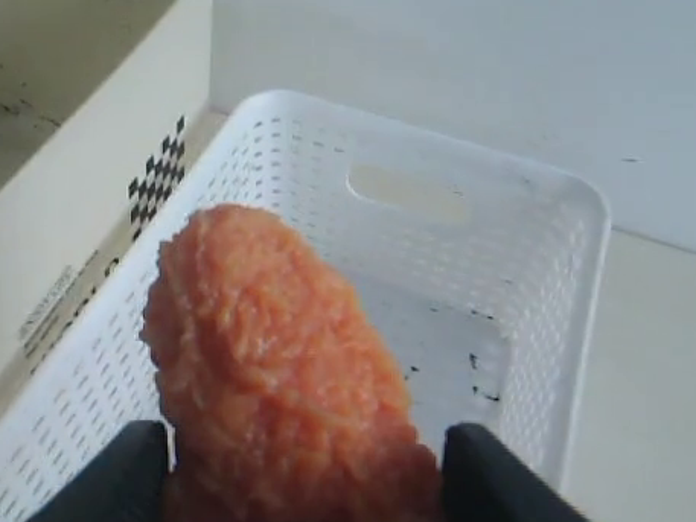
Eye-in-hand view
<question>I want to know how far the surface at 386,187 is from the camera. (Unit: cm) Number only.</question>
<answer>32.2</answer>
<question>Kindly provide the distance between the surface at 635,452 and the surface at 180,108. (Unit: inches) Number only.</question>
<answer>9.0</answer>
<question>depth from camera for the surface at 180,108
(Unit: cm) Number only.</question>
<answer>28.4</answer>
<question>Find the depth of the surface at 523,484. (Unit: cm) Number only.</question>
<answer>9.7</answer>
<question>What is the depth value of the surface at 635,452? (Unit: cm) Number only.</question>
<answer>31.5</answer>
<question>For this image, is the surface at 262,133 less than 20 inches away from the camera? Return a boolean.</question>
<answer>true</answer>
